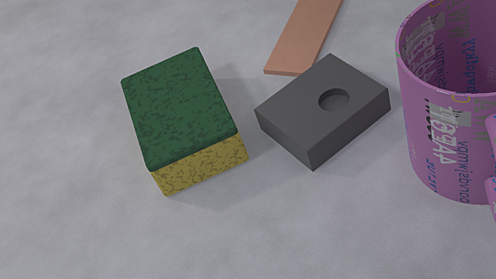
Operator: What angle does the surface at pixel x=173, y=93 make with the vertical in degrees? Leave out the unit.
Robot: 90
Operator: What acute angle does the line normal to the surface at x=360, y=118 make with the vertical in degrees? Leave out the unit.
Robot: 90
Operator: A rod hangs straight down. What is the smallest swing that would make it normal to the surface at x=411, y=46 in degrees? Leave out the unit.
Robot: 90
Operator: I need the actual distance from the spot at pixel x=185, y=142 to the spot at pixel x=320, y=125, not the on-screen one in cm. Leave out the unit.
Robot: 8.1
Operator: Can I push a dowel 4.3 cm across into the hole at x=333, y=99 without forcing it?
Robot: no
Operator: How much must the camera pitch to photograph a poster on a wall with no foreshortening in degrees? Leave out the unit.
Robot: 46
